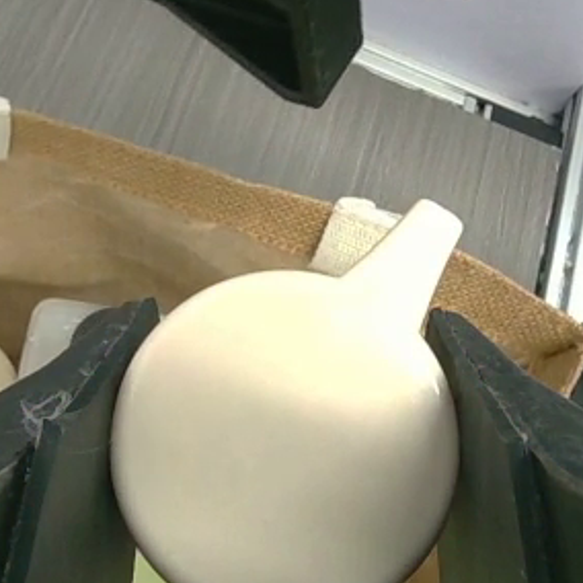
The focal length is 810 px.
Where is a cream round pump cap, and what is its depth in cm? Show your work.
Pixel: (286, 428)
Opposite edges: (116, 410), (455, 416)
Size in the image = sqrt((455 - 116)^2 + (416 - 410)^2) = 339 px
True size: about 4.7 cm
Distance from the camera = focal length * true size / size in the image = 810 * 4.7 / 339 = 11.2 cm
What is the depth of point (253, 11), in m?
0.173
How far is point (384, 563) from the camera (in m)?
0.109
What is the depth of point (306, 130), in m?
0.596
